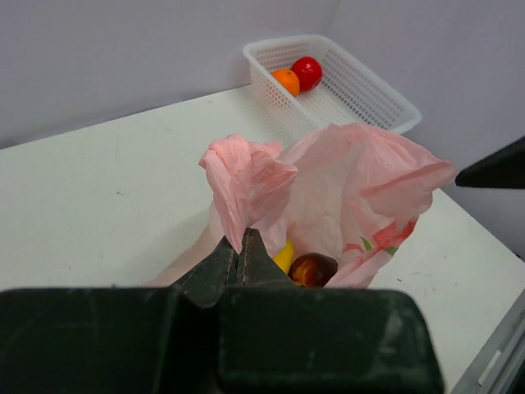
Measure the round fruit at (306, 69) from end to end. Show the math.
Real size ~ 7.5 cm
Opposite edges: (301, 57), (314, 87)
Apparent size = sqrt((314 - 301)**2 + (87 - 57)**2) = 33 px
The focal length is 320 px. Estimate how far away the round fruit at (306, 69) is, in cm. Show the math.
Depth = focal length * real size / apparent size = 320 * 7.5 / 33 = 72.7 cm
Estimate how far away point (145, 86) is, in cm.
62.8
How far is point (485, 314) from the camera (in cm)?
54.1
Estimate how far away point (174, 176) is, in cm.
57.4
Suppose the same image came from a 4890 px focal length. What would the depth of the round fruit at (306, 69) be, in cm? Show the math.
Depth = focal length * real size / apparent size = 4890 * 7.5 / 33 = 1111.4 cm
